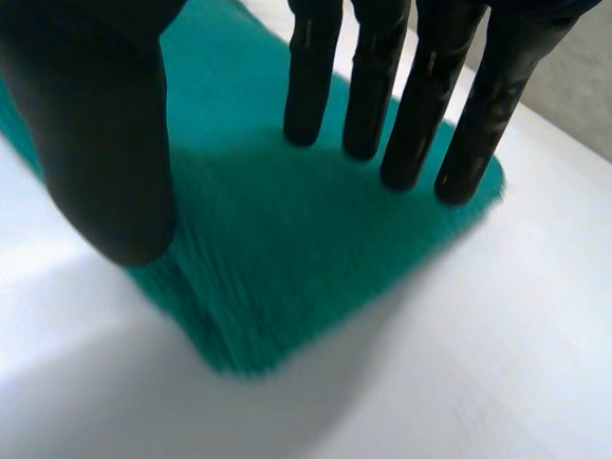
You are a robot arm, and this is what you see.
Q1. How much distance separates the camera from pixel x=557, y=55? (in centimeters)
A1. 55.9 cm

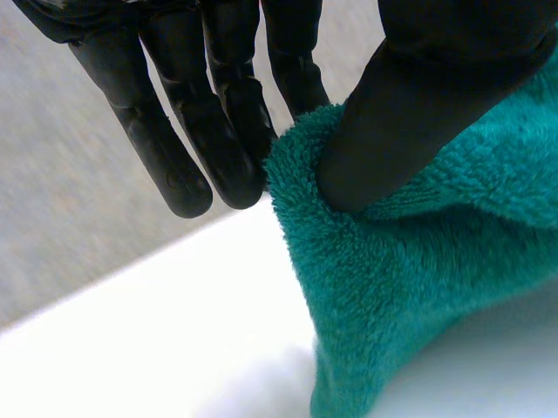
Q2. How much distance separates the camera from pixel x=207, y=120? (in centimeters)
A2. 13.2 cm

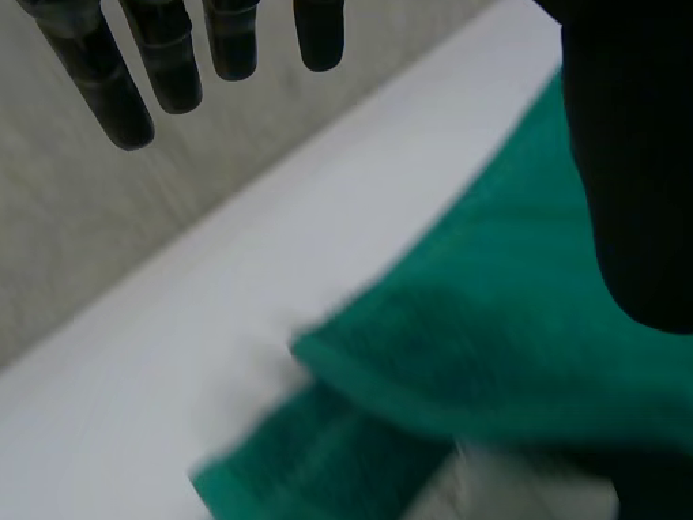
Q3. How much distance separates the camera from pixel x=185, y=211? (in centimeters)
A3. 62.5 cm

